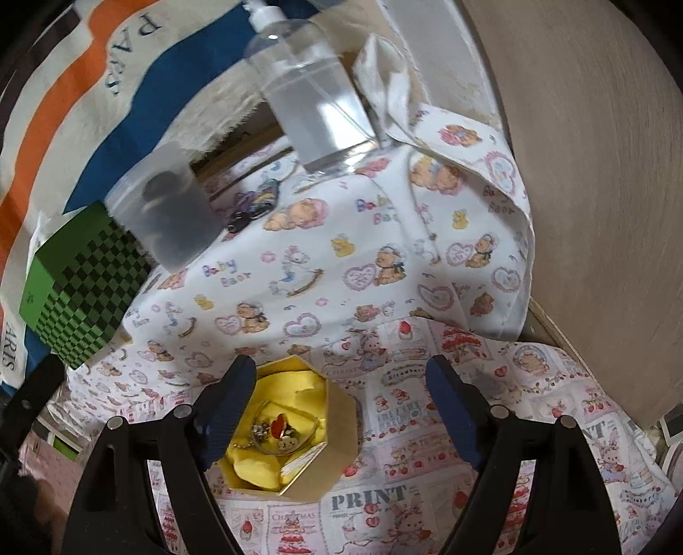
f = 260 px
need distance the point at 406,244 to the point at 244,239
Report lengths in m.
0.125 metres.
Quick one: depth of the point at 406,244? Report lengths in m.
0.197 metres.
What's the camera's distance to the point at 244,239? Report lengths in m.
0.191 metres.
How far is the point at 404,285 from where the picture was taken? Report lengths in m.
0.232 metres.
Compare the depth of the point at 140,246 and the point at 168,112. Which is farther?
The point at 140,246.
